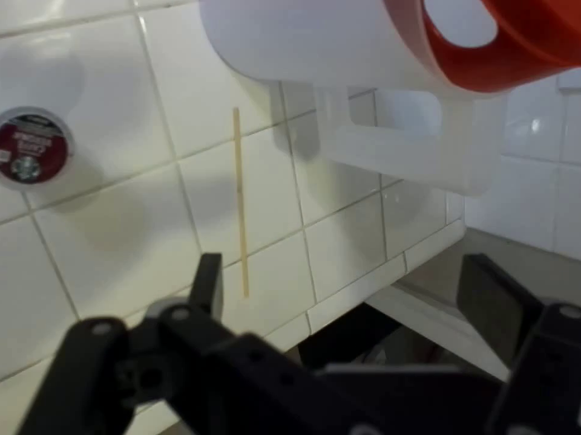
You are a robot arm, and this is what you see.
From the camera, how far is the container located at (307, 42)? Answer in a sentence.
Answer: The camera sees the container located at (307, 42) at a depth of 0.270 meters.
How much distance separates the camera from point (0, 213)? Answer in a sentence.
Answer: The z-distance from the camera to point (0, 213) is 0.285 meters.
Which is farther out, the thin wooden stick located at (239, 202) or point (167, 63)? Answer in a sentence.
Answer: In this photo, of the thin wooden stick located at (239, 202) and point (167, 63), the more distant one is the thin wooden stick located at (239, 202).
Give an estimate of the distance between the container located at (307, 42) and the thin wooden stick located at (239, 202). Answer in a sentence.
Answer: distance from the container located at (307, 42) to the thin wooden stick located at (239, 202) is roughly 0.166 meters
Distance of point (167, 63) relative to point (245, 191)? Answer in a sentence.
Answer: A string stretched from point (245, 191) to point (167, 63) would measure 0.126 meters.
